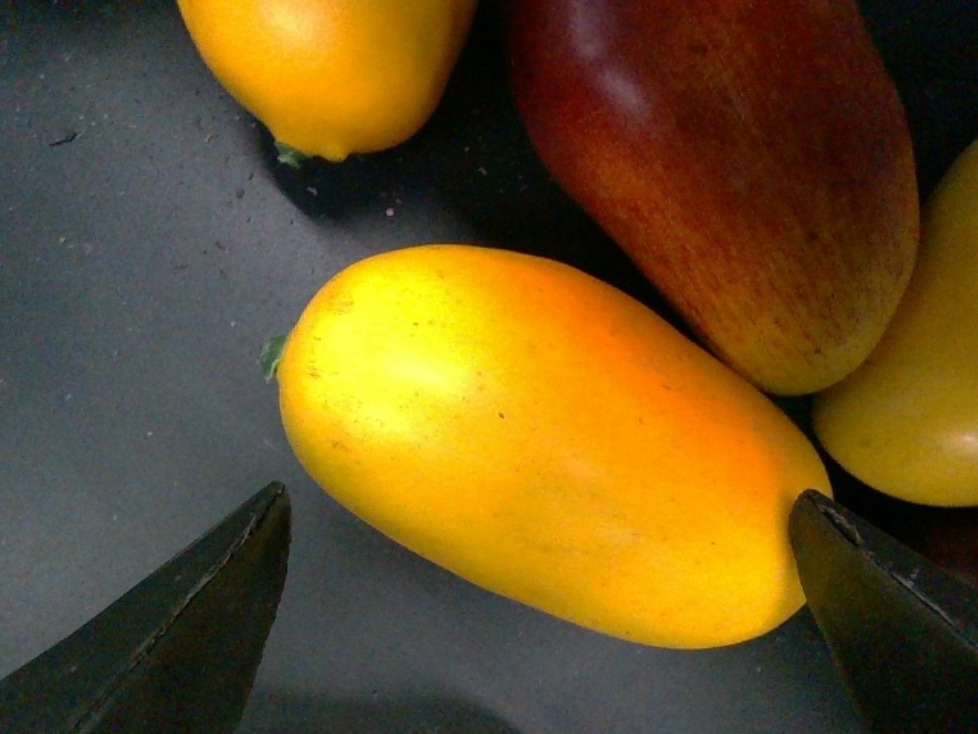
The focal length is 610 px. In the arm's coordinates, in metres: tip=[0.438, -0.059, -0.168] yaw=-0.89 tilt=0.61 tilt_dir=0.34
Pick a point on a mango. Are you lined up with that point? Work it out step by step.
Mango: pixel (535, 442)
Where the gripper would land if lowered straight down: (537, 511)
Offset right in the picture ≈ -0.003 m
Offset up in the picture ≈ 0.012 m
Picture right, in the arm's axes = (cos(yaw), sin(yaw)) = (cos(-0.89), sin(-0.89)) = (0.629, -0.777)
Picture up, in the arm's axes = (-sin(yaw), cos(yaw)) = (0.777, 0.629)
Move = offset right * picture right + offset up * picture up = -0.003 * (0.629, -0.777) + 0.012 * (0.777, 0.629) = (0.007, 0.010) m
New position = tip + move = (0.438, -0.059) + (0.007, 0.010) = (0.445, -0.049) m
Length of the move = sqrt(0.007^2 + 0.010^2) = 0.012 m
Lined up (within 0.02 m)? 0.012 < 0.02, so yes
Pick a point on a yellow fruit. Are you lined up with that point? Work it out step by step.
Yellow fruit: pixel (329, 61)
Where the gripper would land if lowered straight down: (537, 511)
Offset right in the picture ≈ -0.035 m
Offset up in the picture ≈ 0.070 m
Picture right, in the arm's axes = (cos(yaw), sin(yaw)) = (cos(-0.89), sin(-0.89)) = (0.629, -0.777)
Picture up, in the arm's axes = (-sin(yaw), cos(yaw)) = (0.777, 0.629)
Move = offset right * picture right + offset up * picture up = -0.035 * (0.629, -0.777) + 0.070 * (0.777, 0.629) = (0.032, 0.071) m
New position = tip + move = (0.438, -0.059) + (0.032, 0.071) = (0.470, 0.012) m
Length of the move = sqrt(0.032^2 + 0.071^2) = 0.078 m
Lined up (within 0.02 m)? 0.078 >= 0.02, so no
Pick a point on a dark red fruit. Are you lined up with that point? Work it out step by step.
Dark red fruit: pixel (735, 170)
Where the gripper would land if lowered straight down: (537, 511)
Offset right in the picture ≈ 0.027 m
Offset up in the picture ≈ 0.054 m
Picture right, in the arm's axes = (cos(yaw), sin(yaw)) = (cos(-0.89), sin(-0.89)) = (0.629, -0.777)
Picture up, in the arm's axes = (-sin(yaw), cos(yaw)) = (0.777, 0.629)
Move = offset right * picture right + offset up * picture up = 0.027 * (0.629, -0.777) + 0.054 * (0.777, 0.629) = (0.059, 0.013) m
New position = tip + move = (0.438, -0.059) + (0.059, 0.013) = (0.497, -0.046) m
Length of the move = sqrt(0.059^2 + 0.013^2) = 0.060 m
Lined up (within 0.02 m)? 0.060 >= 0.02, so no
